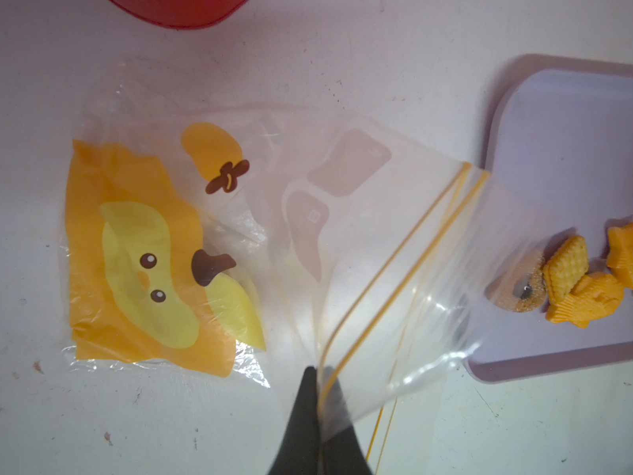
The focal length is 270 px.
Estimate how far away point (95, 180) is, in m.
0.14
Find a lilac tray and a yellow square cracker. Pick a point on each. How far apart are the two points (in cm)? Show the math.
Lilac tray: pixel (593, 137), depth ≈ 20.5 cm
Yellow square cracker: pixel (567, 266), depth ≈ 20.9 cm
Difference across the image ≈ 9.5 cm
Depth difference = 20.9 − 20.5 = 0.4 cm
Straight-line distance = √(difference across the image² + depth difference²) = √(9.5² + 0.4²) = 9.5 cm
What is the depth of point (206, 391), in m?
0.19
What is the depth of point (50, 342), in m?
0.16
